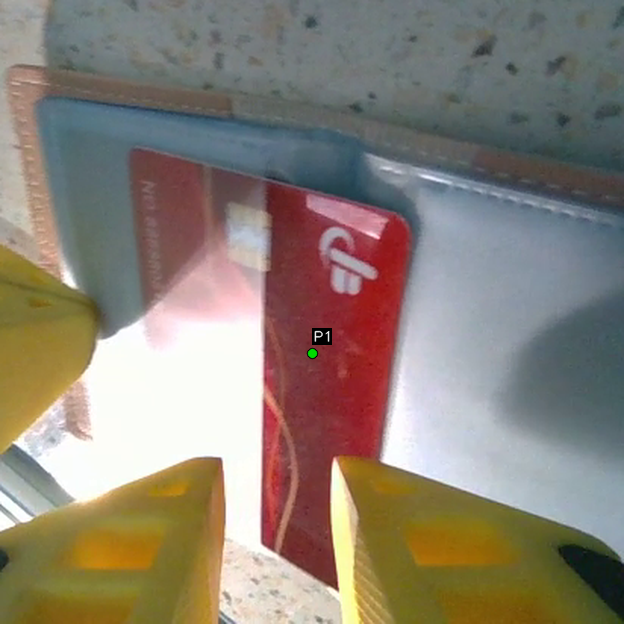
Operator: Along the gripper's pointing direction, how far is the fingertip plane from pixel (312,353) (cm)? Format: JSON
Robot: {"answer_cm": 1.5}
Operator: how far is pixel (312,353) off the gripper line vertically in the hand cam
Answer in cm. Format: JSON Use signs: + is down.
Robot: {"down_cm": -1.5}
